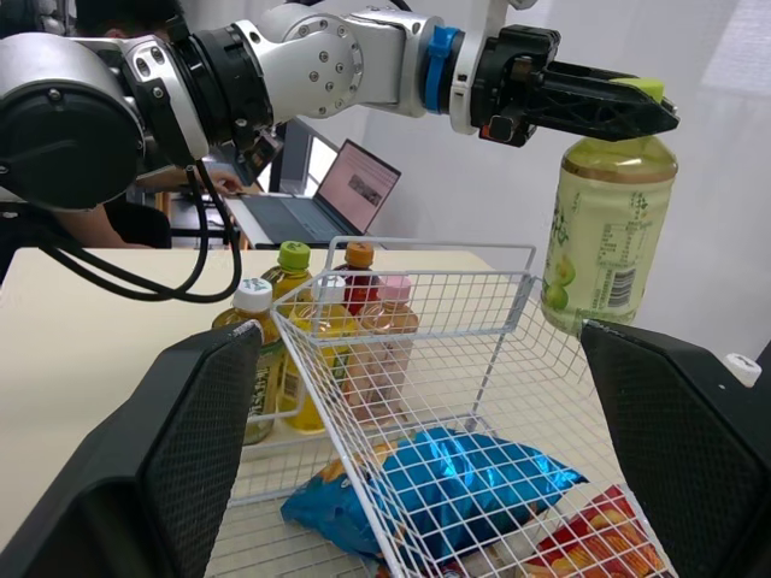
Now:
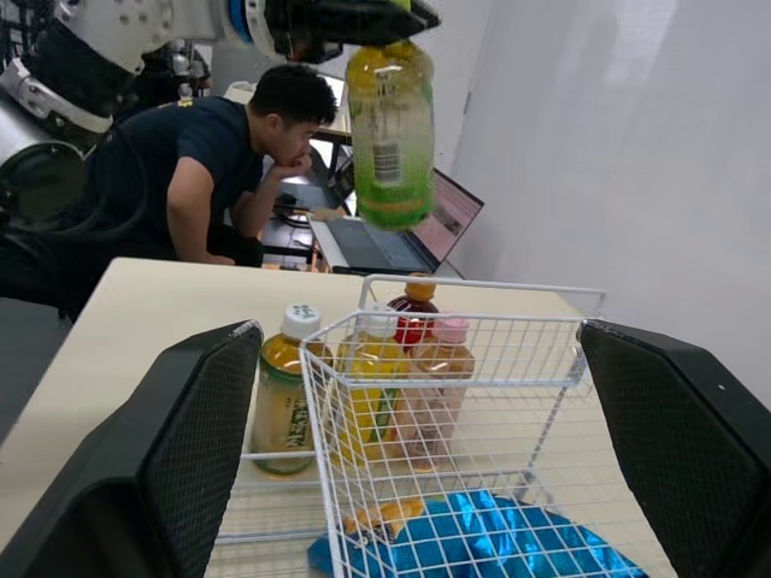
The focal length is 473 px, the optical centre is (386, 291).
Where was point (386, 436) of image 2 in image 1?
[343, 388]
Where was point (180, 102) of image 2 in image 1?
hidden
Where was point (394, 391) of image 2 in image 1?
[343, 348]
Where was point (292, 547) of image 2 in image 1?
[264, 508]
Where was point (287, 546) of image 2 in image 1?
[260, 508]
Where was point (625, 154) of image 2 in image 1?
hidden
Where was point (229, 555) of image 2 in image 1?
hidden
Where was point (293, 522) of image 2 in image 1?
[263, 484]
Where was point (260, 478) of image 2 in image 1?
hidden
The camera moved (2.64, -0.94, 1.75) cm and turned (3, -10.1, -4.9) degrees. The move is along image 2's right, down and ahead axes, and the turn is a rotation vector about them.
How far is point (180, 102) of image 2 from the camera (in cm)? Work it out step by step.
In image 1: hidden, so can't triangulate
Estimated depth ≈ 100.8 cm
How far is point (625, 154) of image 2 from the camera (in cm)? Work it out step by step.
In image 1: hidden, so can't triangulate
Estimated depth ≈ 92.5 cm
